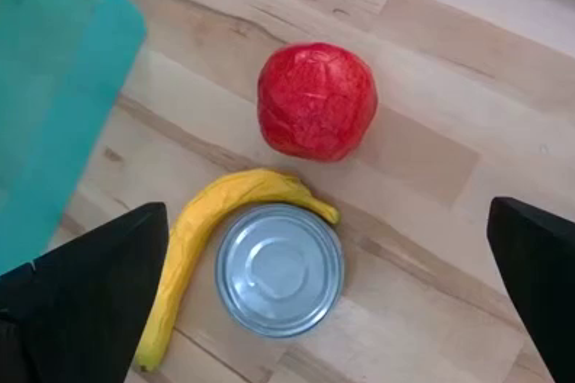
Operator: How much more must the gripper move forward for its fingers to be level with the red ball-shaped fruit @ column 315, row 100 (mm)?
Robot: 173
